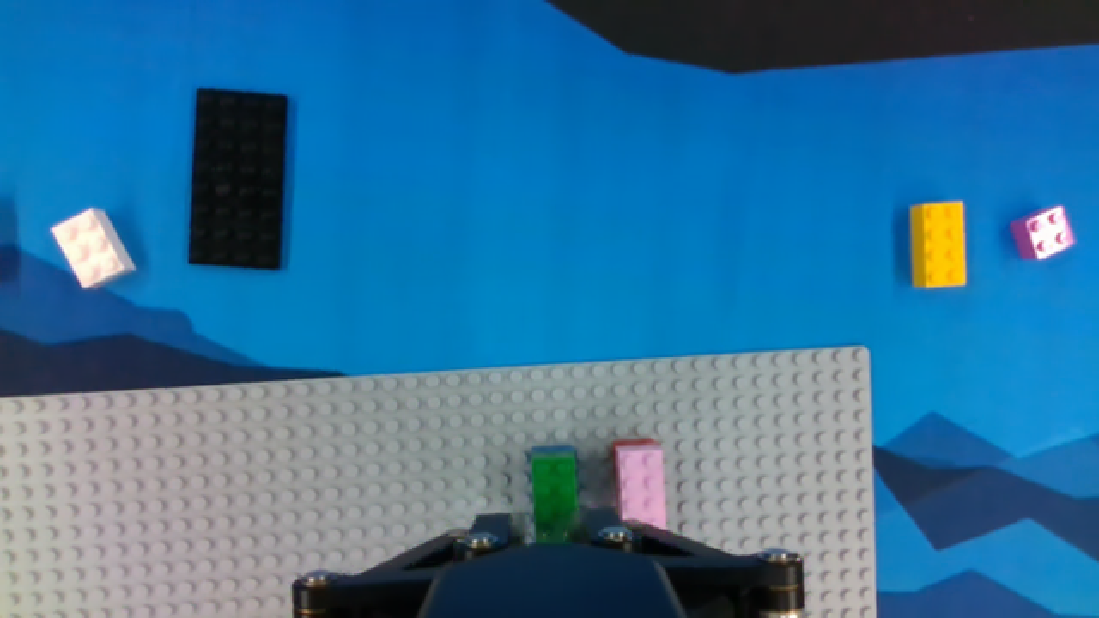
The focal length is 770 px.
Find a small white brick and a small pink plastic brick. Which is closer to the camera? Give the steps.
Small white brick: pixel (86, 234), depth ≈ 27.6 cm
Small pink plastic brick: pixel (1043, 237), depth ≈ 30.5 cm
Compare the depths: 27.6 < 30.5
Closer: small white brick
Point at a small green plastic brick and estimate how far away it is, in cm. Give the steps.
Pixel: (552, 457)
Edge pixels: (534, 494), (577, 494)
Span in the image = 577 − 534 = 43 px
True span ≈ 1.6 cm
Depth = focal length × true span ÷ span in the image = 770 × 1.6 ÷ 43 = 28.7 cm
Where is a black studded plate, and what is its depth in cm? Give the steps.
Pixel: (242, 117)
Edge pixels: (234, 265), (242, 94)
Span in the image = √((242 − 234)² + (265 − 94)²) = 171 px
True span ≈ 6.3 cm
Depth = focal length × true span ÷ span in the image = 770 × 6.3 ÷ 171 = 28.4 cm
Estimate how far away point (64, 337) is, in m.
0.287
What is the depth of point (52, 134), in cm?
28.3
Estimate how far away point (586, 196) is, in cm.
29.9
